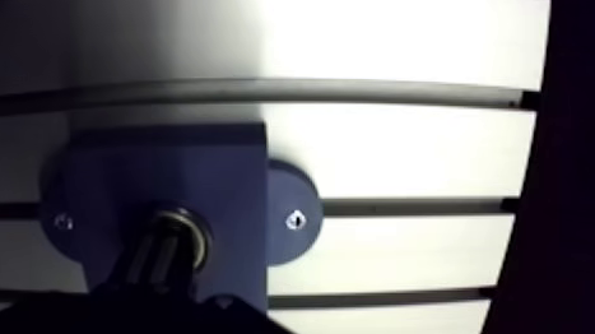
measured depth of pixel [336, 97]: 7.6 in
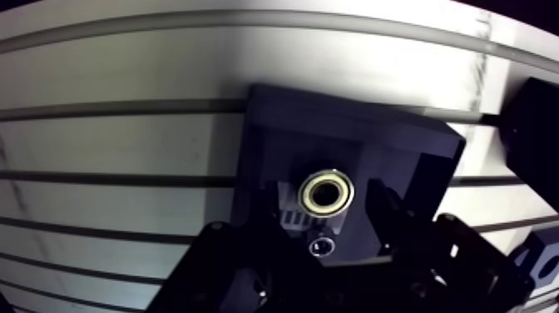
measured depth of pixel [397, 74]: 6.7 in
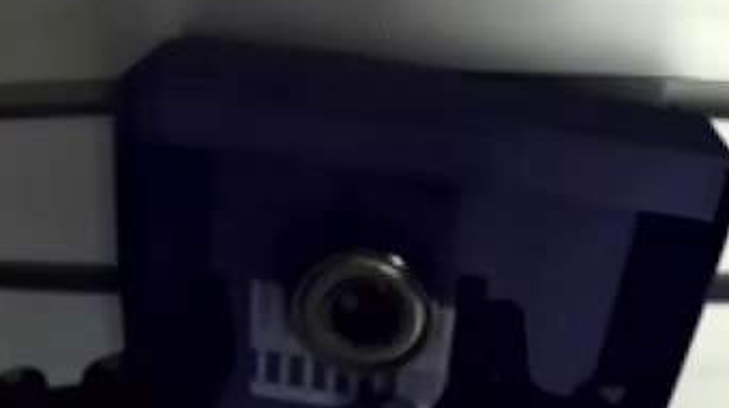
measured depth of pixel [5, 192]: 8.1 in
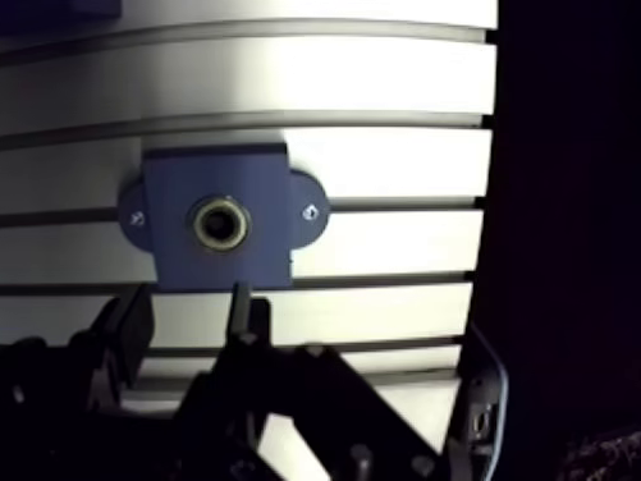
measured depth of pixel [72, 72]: 9.1 in
